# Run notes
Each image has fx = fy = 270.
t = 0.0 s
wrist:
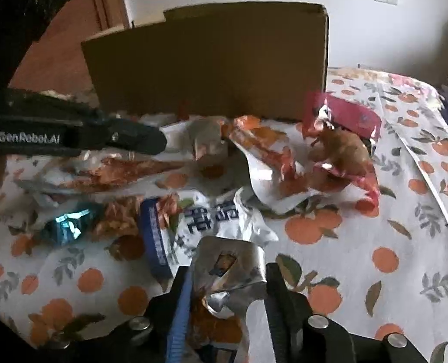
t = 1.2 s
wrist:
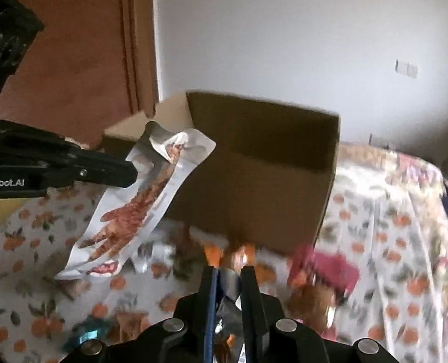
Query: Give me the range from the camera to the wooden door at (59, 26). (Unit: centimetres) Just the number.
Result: 68.5
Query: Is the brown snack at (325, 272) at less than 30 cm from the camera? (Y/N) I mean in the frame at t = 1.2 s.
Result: Y
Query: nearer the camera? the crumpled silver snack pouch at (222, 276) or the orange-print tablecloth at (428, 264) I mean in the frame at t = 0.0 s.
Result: crumpled silver snack pouch
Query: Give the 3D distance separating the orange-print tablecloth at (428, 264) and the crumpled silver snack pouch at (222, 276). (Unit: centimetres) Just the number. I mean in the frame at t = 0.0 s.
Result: 14.8
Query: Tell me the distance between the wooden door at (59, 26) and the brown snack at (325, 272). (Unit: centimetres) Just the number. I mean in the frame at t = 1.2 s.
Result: 103.3
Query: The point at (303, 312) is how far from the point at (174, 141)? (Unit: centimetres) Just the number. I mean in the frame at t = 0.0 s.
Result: 20.6
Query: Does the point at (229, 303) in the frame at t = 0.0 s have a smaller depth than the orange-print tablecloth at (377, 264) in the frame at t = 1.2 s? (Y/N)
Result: Y
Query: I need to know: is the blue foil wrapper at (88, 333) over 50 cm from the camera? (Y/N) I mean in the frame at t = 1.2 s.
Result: N
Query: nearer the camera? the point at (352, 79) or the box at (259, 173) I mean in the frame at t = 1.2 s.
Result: box at (259, 173)
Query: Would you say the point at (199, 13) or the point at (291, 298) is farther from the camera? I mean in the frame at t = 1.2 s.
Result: point at (199, 13)
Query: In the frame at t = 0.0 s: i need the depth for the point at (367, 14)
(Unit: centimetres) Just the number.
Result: 138.8
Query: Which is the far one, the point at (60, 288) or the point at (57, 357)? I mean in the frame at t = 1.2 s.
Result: point at (60, 288)
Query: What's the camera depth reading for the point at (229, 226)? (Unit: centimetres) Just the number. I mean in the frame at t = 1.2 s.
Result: 33.3
